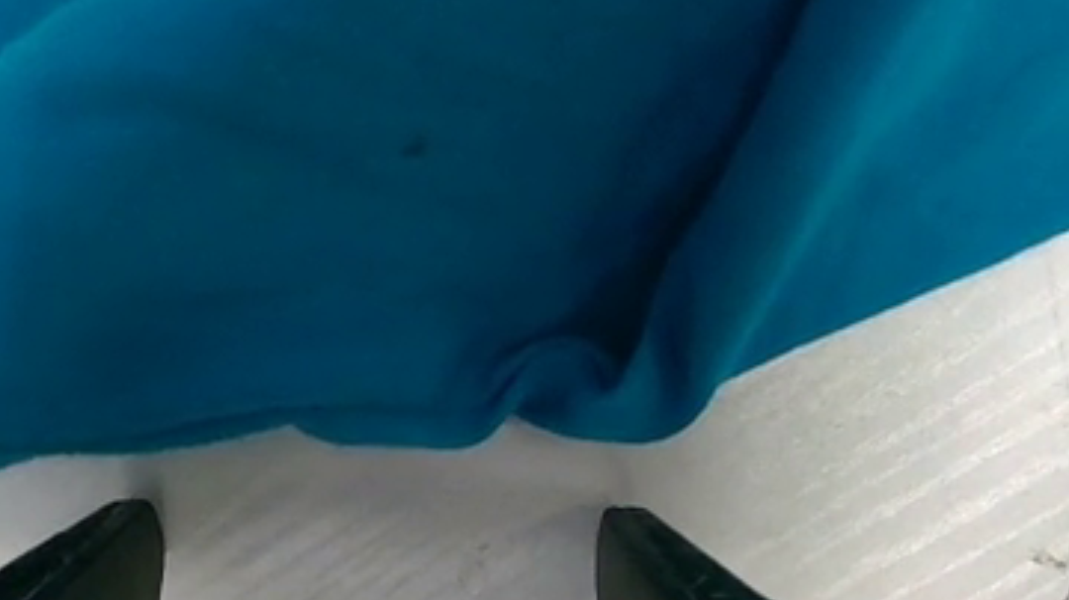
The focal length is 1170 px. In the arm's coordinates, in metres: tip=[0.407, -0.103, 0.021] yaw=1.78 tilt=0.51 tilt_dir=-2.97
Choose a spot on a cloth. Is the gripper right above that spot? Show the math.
Cloth: at (423, 57)
Where the gripper would land: (378, 527)
Offset right in the image ≈ 0.006 m
Offset up in the image ≈ 0.060 m
Image right, in the arm's axes = (cos(yaw), sin(yaw)) = (cos(1.78), sin(1.78)) = (-0.208, 0.978)
Image up, in the arm's axes = (-sin(yaw), cos(yaw)) = (-0.978, -0.208)
Move = offset right × image right + offset up × image up = 0.006 × (-0.208, 0.978) + 0.060 × (-0.978, -0.208) = (-0.060, -0.007) m
New position = tip + move = (0.407, -0.103) + (-0.060, -0.007) = (0.347, -0.110) m
Length of the move = √((-0.060)² + (-0.007)²) = 0.060 m
Lined up (within 0.02 m)? 0.060 ≥ 0.02, so no
